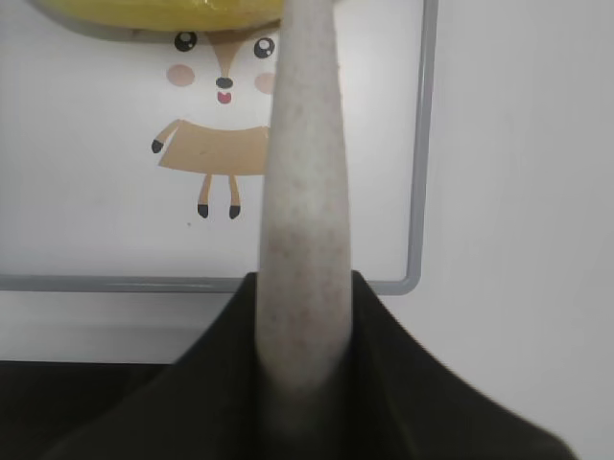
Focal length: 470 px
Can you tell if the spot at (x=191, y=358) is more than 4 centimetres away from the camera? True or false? True
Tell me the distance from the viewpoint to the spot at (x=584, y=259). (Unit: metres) ~0.276 metres
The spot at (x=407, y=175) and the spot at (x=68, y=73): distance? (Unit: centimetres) ~17.8 centimetres
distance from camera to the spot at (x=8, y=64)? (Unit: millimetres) ~226 millimetres
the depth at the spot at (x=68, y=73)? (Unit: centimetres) ~23.0 centimetres
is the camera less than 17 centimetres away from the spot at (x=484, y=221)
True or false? False
